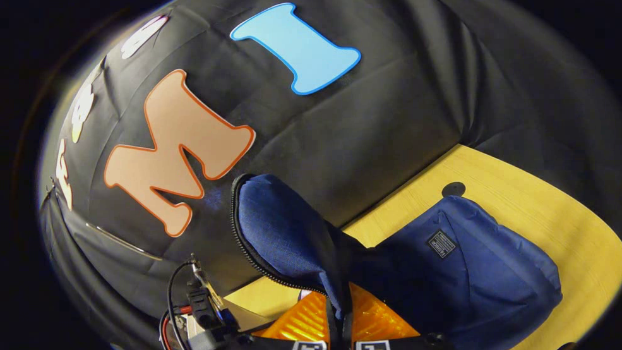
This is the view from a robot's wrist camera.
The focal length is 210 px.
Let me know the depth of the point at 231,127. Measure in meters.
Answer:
0.34 m
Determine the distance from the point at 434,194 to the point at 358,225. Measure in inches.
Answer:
8 in
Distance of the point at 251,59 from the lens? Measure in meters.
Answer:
0.30 m
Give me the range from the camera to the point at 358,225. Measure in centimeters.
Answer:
45 cm
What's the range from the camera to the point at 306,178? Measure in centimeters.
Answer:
40 cm
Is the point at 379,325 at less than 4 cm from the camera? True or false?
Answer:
false
